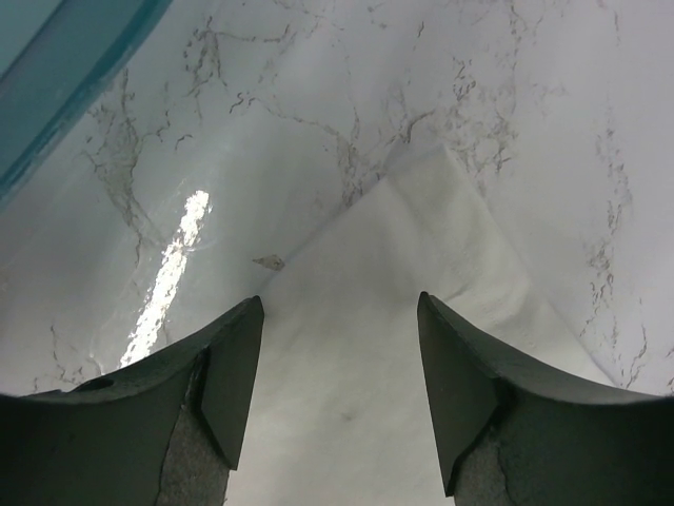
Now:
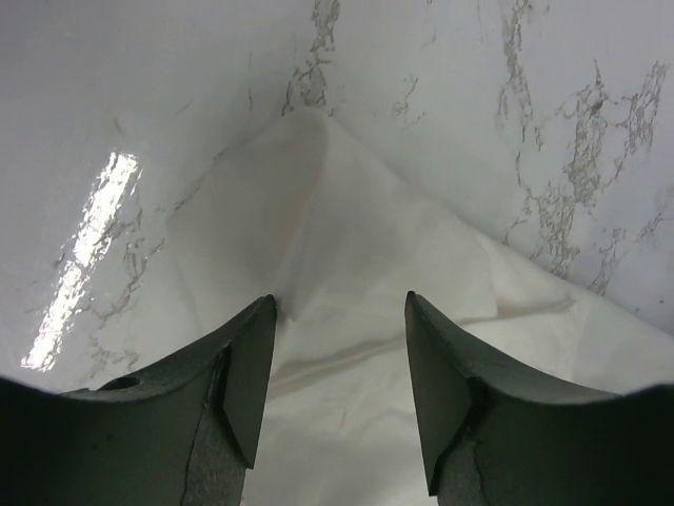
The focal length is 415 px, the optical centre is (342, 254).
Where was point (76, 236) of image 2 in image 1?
out of view
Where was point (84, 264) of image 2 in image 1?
out of view
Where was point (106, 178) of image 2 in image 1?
out of view
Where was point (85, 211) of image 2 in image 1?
out of view
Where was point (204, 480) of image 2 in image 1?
on the gripper
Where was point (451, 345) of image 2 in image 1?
on the gripper
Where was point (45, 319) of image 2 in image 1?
out of view
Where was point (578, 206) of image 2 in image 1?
out of view
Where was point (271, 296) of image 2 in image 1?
on the gripper
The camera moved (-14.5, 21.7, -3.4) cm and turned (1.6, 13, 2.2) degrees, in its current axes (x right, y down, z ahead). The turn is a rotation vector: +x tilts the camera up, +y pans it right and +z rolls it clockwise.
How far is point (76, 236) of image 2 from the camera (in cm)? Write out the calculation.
In image 1: out of view, so can't triangulate
Depth by eye ~ 15.3 cm
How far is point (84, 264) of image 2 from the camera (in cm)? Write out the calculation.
In image 1: out of view, so can't triangulate
Depth by eye ~ 15.5 cm
